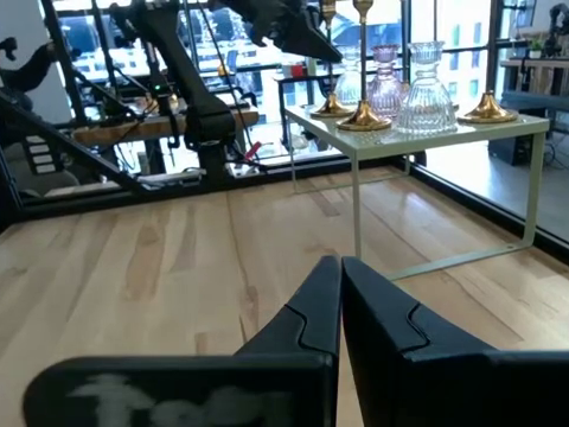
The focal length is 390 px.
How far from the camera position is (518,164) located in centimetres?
318.1

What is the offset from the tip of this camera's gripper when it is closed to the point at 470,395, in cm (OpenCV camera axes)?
(0.2, 0.2, -6.8)

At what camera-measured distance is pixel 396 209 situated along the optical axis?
597mm

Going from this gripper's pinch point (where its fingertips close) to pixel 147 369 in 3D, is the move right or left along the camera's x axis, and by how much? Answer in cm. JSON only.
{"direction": "left", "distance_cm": 3.0}

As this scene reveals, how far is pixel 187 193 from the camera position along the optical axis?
2.457 ft

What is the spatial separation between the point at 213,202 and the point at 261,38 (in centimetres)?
31.6

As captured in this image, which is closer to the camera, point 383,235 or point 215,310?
point 215,310

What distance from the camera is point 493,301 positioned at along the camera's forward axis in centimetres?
36.7

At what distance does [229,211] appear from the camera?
0.66 m

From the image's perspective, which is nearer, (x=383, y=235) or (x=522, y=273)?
(x=522, y=273)

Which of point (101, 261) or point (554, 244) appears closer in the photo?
point (554, 244)

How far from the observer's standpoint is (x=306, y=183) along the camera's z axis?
75.5cm

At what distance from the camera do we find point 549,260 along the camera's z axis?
0.42 metres

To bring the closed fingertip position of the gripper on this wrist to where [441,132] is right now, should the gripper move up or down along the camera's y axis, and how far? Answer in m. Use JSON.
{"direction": "up", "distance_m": 0.102}

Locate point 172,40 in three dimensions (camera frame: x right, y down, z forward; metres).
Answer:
(-0.209, -0.324, 0.734)

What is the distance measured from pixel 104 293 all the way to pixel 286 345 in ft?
1.50

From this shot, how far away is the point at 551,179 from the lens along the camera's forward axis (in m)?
2.81

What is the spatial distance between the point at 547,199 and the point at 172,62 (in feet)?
8.74

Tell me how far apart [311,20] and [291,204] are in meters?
0.28

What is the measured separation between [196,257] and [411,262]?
0.906 ft

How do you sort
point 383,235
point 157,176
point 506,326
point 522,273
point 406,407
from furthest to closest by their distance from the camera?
point 157,176, point 383,235, point 522,273, point 506,326, point 406,407

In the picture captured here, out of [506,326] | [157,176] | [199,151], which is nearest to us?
[506,326]

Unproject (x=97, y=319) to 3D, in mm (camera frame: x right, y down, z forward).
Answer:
(-194, 111, 415)

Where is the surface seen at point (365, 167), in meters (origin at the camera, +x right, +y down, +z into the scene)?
(0.173, -0.097, 0.810)

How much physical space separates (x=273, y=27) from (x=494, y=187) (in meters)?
2.77

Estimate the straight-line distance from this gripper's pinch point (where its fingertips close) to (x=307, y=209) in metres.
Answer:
0.53

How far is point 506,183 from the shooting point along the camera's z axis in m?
2.82
